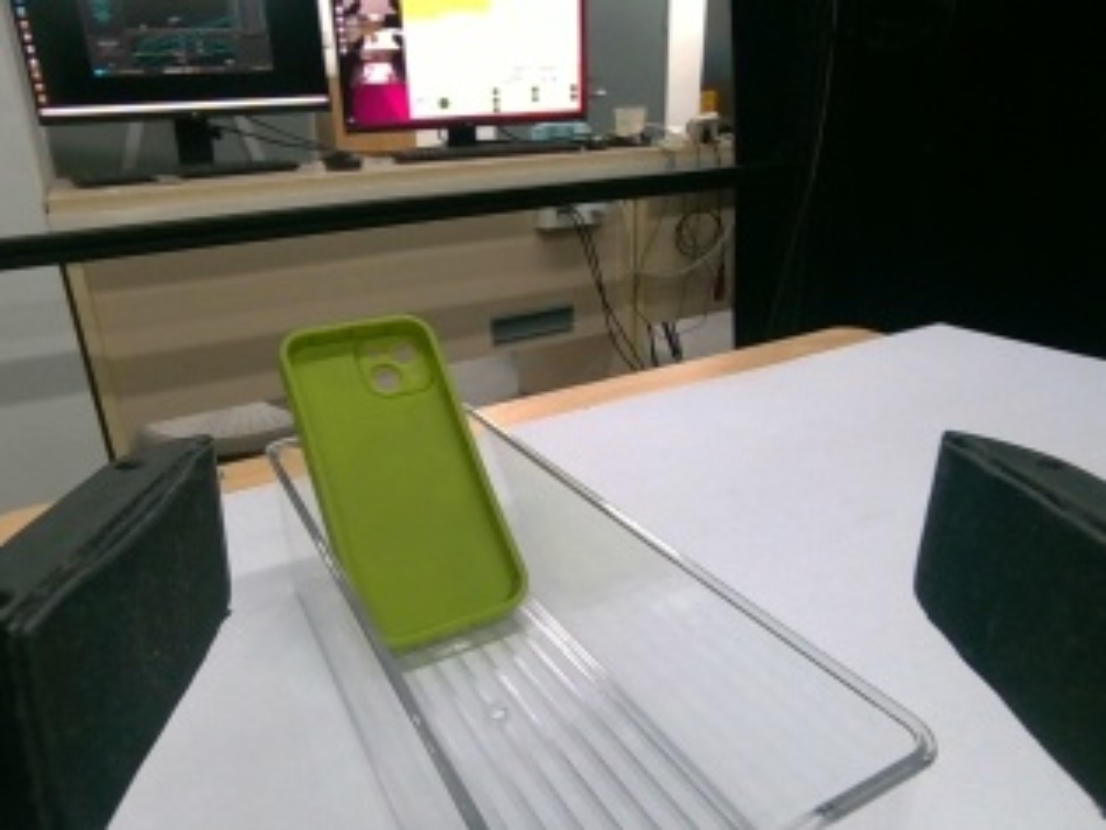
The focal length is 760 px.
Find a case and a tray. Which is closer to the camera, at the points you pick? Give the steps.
Case: at (404, 481), depth: about 34.1 cm
Tray: at (656, 698), depth: about 26.7 cm
Comparison: 26.7 < 34.1
Closer: tray
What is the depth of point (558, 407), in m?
0.621
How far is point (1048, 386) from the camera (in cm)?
55.7
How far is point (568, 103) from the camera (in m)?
1.858
